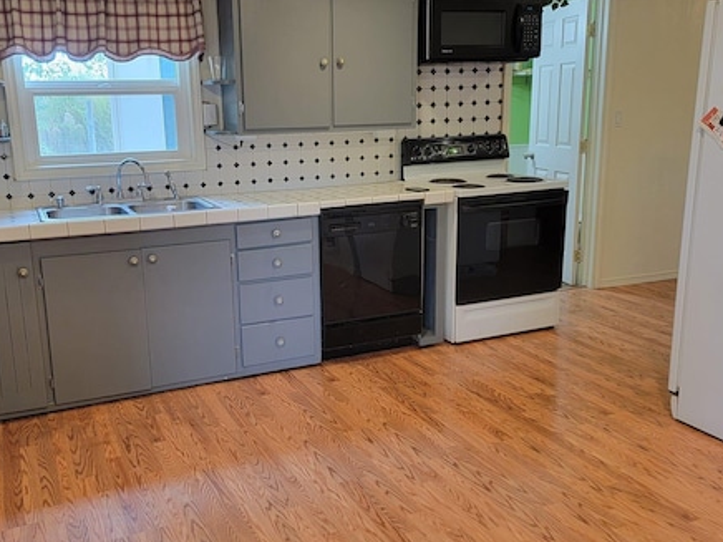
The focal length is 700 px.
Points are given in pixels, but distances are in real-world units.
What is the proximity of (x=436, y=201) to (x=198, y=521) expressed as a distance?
2153 millimetres

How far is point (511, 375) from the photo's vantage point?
3.60 m

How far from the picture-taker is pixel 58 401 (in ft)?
10.2

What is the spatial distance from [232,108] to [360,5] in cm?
88

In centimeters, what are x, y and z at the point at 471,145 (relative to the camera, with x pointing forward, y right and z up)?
(446, 69, 79)

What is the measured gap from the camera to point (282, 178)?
13.1 ft

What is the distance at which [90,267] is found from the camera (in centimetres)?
303

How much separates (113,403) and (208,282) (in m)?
0.71

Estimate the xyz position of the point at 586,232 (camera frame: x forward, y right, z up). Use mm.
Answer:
(5213, 1618, 277)

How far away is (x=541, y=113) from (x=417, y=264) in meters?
2.19

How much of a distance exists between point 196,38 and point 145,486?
7.34 feet

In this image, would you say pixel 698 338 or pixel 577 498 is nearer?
pixel 577 498

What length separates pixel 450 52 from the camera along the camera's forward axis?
158 inches

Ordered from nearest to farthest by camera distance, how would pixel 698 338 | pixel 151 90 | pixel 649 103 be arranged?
pixel 698 338
pixel 151 90
pixel 649 103

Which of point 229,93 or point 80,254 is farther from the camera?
point 229,93

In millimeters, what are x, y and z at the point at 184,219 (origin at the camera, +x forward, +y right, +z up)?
(3165, -810, 236)

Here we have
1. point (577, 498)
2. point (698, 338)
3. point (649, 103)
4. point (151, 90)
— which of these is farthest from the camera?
point (649, 103)

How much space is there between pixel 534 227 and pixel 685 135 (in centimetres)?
198

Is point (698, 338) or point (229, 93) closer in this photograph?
point (698, 338)

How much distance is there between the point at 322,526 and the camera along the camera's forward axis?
2.31 metres

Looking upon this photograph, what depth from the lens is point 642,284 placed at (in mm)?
5356

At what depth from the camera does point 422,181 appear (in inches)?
168

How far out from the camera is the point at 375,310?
12.5 ft
